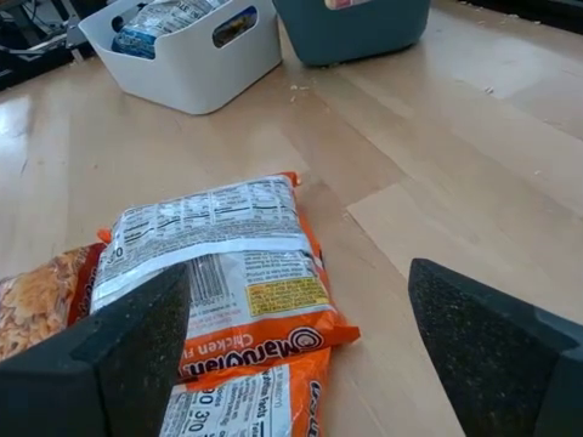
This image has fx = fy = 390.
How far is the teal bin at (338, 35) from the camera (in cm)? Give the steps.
Actual size: about 12.0 cm
Edge pixels: (288, 33), (422, 33)
Apparent size = 422 - 288 = 134 px
Distance = focal length * actual size / apparent size = 390 * 12.0 / 134 = 34.9 cm
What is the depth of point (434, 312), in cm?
9.0
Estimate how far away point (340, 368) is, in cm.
18.7
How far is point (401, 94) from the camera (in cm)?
32.7
